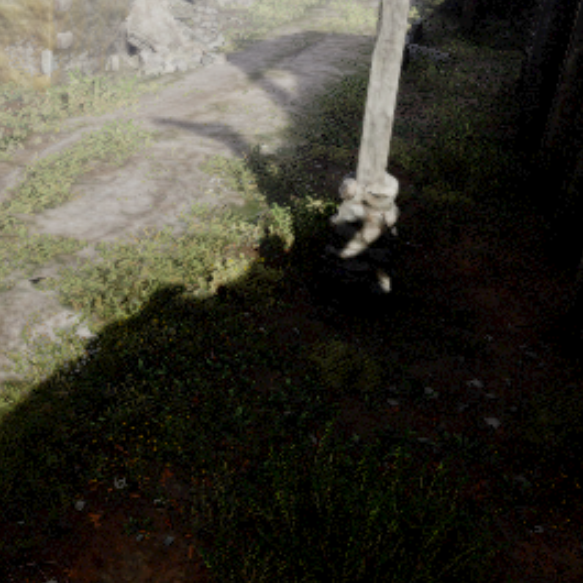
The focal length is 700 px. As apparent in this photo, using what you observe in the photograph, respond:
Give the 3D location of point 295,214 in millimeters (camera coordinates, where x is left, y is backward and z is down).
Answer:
(-34, -9877, -1119)

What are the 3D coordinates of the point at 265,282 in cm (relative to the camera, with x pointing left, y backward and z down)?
(32, -788, -15)

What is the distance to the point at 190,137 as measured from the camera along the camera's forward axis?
12240 millimetres

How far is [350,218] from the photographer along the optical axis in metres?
7.55

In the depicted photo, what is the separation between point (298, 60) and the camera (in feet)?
63.6

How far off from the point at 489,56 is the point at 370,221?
16.6m

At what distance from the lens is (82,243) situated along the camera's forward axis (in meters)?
7.83

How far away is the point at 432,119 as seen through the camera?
49.7 feet

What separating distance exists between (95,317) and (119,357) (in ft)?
2.03

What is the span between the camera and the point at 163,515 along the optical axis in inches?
193

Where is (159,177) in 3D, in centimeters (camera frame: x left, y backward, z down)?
(198, -1025, -172)

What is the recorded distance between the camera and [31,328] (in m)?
6.32

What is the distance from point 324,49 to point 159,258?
15.3 m

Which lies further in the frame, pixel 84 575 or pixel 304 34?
pixel 304 34

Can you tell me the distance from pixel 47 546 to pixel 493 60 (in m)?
20.8

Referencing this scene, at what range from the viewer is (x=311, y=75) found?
1746 cm

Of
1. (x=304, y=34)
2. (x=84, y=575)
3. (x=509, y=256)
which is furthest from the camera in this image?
(x=304, y=34)

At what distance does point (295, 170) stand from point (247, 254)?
3.24m

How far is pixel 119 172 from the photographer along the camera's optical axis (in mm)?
10295

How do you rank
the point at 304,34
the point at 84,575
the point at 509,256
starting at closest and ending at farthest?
the point at 84,575 → the point at 509,256 → the point at 304,34

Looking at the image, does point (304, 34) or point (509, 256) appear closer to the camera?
point (509, 256)

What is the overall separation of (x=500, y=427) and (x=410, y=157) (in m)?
6.63
